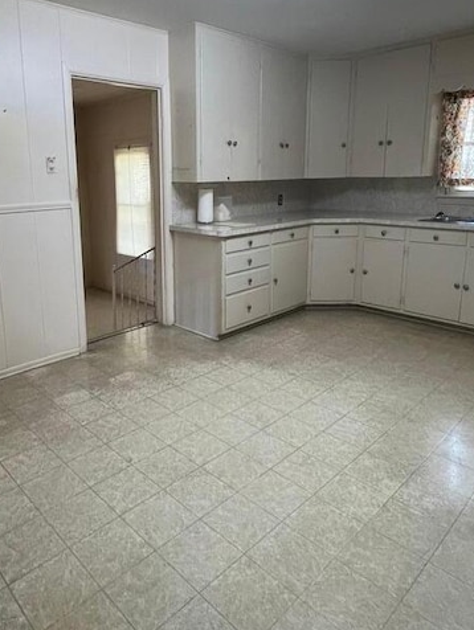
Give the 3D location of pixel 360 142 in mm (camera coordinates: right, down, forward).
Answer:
(1230, -1795, 4615)

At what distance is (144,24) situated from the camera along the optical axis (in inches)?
129

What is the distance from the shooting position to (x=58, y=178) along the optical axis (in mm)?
3076

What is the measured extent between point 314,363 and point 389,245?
1.62 meters

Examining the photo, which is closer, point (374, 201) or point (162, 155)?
point (162, 155)

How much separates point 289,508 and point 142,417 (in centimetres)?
101

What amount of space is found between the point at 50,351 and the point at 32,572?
1918 mm

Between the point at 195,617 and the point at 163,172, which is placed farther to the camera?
the point at 163,172

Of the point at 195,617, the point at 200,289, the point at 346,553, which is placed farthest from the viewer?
the point at 200,289

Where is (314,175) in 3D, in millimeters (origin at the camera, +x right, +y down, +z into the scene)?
(804, -1541, 4855)

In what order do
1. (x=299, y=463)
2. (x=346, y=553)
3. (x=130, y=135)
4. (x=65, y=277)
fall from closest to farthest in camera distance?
1. (x=346, y=553)
2. (x=299, y=463)
3. (x=65, y=277)
4. (x=130, y=135)

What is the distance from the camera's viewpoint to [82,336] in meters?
3.53

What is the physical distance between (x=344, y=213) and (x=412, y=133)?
45.1 inches

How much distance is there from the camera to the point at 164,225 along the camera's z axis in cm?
395

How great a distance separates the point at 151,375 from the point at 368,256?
2565 mm

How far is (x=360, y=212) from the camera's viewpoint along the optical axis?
514 cm

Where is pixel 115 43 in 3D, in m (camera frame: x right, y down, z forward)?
(-0.93, -2.11, 3.15)

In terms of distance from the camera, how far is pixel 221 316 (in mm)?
3844

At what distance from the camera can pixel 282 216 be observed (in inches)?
196

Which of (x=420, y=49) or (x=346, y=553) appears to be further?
(x=420, y=49)

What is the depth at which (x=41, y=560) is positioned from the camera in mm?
1735

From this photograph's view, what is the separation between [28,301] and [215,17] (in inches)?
101

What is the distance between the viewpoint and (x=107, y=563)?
5.74ft
